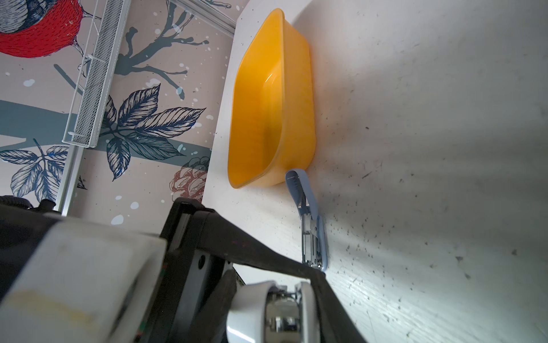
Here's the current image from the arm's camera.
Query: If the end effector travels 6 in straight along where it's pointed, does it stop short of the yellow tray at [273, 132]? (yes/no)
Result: yes
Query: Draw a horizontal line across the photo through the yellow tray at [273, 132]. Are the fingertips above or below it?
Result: below
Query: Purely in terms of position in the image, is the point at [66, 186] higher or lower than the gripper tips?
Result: higher
